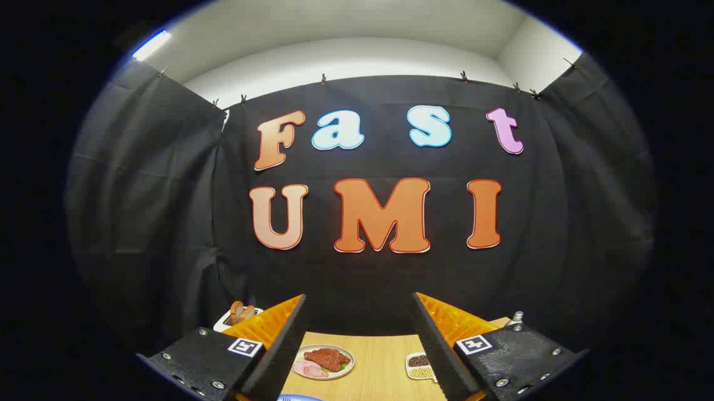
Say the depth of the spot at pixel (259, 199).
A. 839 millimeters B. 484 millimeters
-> A. 839 millimeters
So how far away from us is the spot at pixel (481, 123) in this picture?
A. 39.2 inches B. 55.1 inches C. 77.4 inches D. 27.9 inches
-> D. 27.9 inches
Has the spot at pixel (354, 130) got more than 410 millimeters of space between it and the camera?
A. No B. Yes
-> B. Yes
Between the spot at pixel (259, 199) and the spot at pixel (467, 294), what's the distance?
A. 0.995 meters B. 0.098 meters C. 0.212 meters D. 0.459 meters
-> A. 0.995 meters
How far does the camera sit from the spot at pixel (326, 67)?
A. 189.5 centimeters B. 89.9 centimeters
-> B. 89.9 centimeters
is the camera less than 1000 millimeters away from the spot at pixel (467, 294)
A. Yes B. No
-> A. Yes
